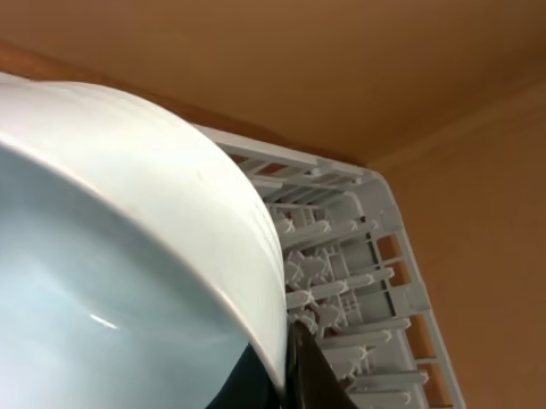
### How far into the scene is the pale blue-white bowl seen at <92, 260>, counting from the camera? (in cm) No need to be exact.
Its depth is about 14 cm.

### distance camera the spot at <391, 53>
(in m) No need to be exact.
About 0.38 m.

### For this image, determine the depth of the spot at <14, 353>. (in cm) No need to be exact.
Roughly 12 cm from the viewpoint.

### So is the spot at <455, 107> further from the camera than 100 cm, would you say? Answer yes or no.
no

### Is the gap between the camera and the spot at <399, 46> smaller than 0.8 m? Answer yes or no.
yes

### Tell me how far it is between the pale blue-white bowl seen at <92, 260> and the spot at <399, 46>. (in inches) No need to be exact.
approx 14 in

